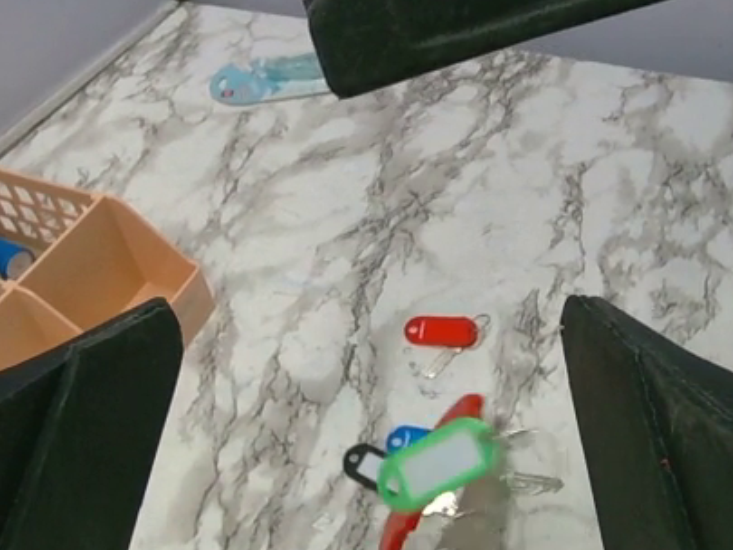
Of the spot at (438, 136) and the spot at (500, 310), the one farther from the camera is the spot at (438, 136).
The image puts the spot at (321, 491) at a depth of 41.2 centimeters.
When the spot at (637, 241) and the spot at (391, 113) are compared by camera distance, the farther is the spot at (391, 113).
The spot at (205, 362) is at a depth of 48.0 centimeters.
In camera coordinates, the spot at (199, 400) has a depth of 46.1 centimeters.
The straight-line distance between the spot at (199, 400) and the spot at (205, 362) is 2.9 centimeters.
